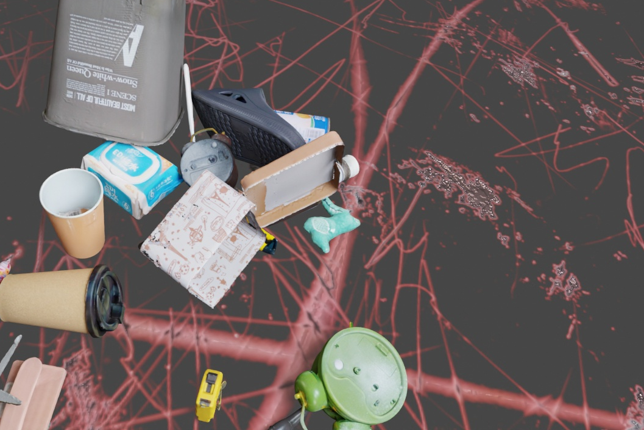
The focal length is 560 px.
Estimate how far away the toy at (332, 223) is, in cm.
85.9
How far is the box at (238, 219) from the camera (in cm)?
72.2
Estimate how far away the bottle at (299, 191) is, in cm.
87.9
